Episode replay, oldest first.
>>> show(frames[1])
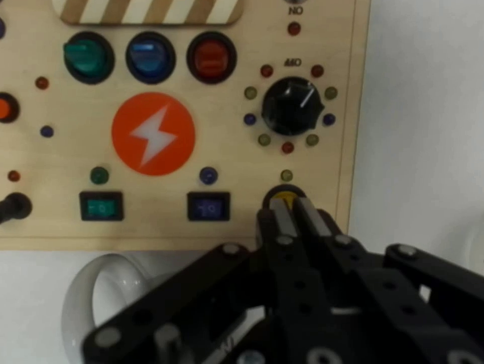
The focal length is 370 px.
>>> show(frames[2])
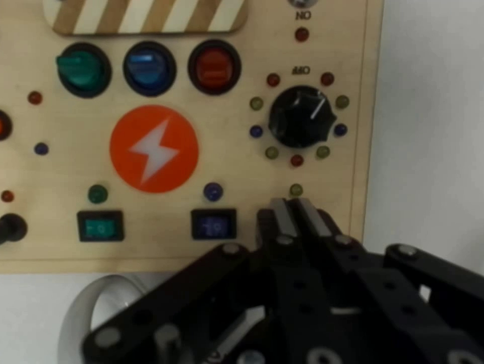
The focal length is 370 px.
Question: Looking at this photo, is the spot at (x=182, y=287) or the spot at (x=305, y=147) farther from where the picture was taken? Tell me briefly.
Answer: The spot at (x=305, y=147) is the farther one.

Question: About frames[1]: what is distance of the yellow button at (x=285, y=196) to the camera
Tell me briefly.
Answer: 0.182 m.

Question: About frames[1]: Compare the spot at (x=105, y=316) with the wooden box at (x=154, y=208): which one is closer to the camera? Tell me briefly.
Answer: That's the wooden box at (x=154, y=208).

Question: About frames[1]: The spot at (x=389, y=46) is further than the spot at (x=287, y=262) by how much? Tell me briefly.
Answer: Estimated 0.081 m.

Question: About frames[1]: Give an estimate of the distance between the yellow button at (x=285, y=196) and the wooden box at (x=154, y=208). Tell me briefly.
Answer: roughly 0.066 m

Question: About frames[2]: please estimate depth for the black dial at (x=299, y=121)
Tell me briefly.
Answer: About 0.150 m from the camera.

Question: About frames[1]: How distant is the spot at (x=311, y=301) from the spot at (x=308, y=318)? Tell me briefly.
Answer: Best guess: 0.006 m.

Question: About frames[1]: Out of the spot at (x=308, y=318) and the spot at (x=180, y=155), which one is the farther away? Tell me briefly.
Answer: It would be the spot at (x=180, y=155).

